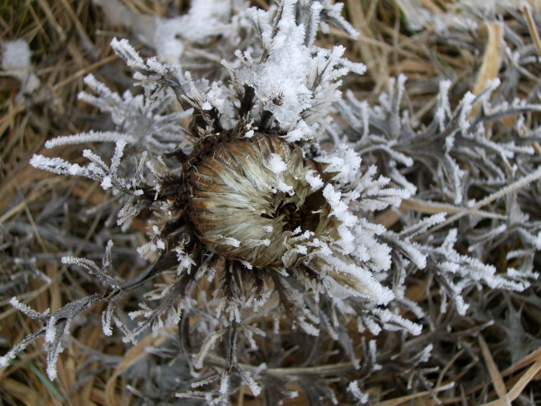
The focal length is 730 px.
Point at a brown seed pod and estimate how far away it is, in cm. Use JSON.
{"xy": [259, 201], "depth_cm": 19.7}
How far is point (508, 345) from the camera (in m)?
0.263
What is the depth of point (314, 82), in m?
0.205
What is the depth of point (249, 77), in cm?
20.7
